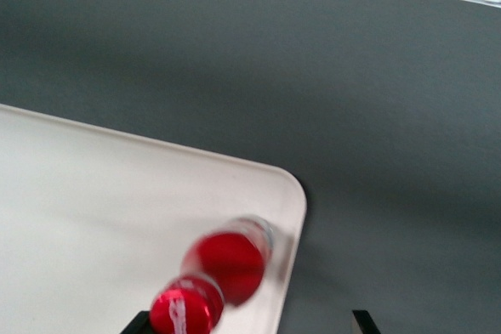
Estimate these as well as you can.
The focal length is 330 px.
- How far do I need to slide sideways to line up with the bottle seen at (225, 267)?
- Left: 1.6 cm.
